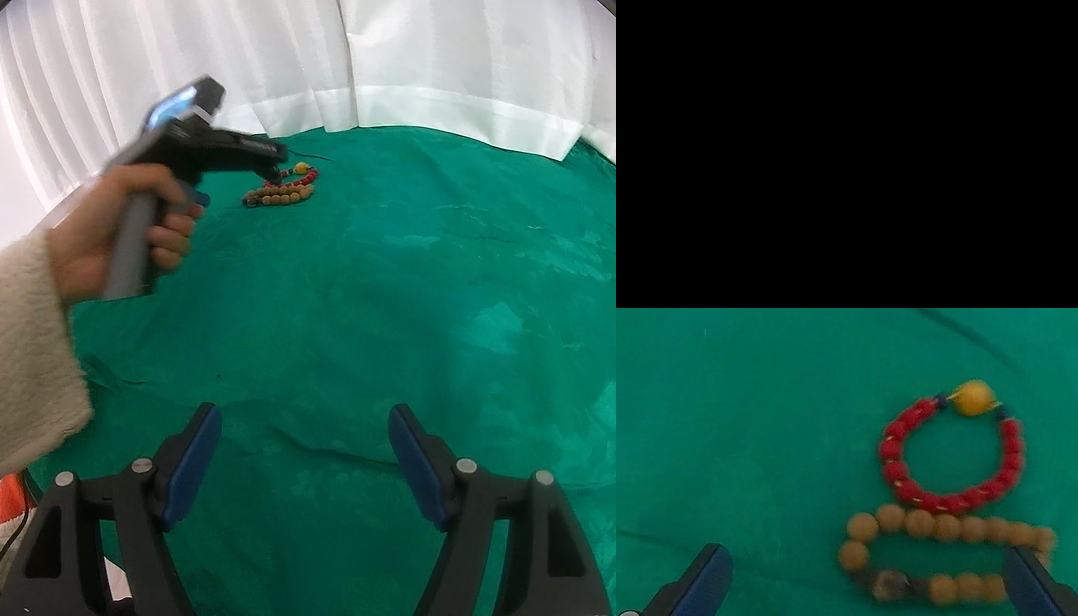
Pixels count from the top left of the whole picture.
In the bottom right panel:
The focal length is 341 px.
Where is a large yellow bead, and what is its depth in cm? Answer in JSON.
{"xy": [973, 399], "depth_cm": 15.9}
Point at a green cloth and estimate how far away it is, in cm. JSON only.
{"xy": [703, 418], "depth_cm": 15.1}
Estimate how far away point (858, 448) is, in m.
0.152
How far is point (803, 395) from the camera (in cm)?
16.3
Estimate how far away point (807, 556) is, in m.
0.127
